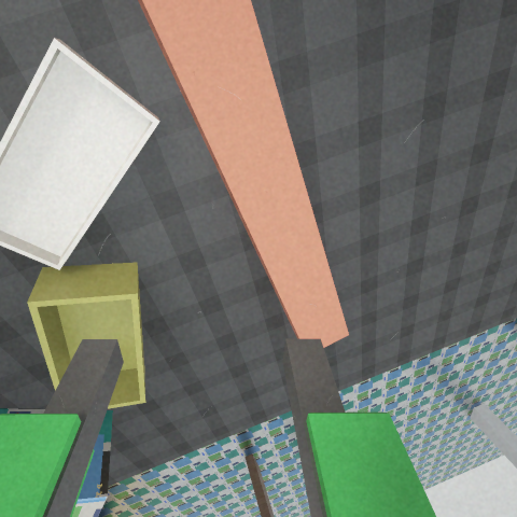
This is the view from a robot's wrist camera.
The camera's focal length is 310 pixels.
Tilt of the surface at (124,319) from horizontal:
0°
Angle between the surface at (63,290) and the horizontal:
90°
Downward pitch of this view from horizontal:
52°
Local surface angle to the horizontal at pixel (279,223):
0°
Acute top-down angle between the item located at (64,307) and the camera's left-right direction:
81°
